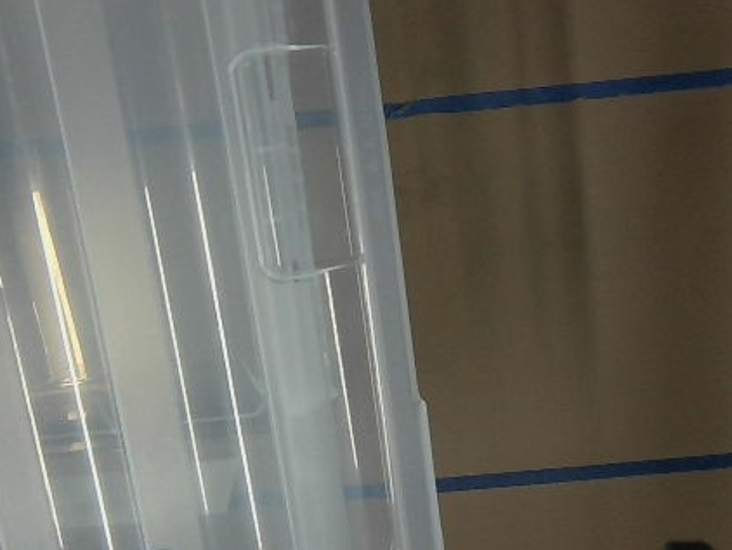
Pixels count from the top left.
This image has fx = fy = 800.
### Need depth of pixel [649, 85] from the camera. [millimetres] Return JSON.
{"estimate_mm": 467}

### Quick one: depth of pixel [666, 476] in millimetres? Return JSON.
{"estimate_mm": 518}

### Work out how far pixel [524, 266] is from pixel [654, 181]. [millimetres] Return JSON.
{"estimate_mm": 91}

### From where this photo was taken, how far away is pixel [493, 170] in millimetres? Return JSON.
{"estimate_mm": 477}

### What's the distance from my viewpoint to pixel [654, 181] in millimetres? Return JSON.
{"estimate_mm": 479}

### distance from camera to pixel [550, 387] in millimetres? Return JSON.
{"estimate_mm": 505}

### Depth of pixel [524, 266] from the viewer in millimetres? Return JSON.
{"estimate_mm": 489}

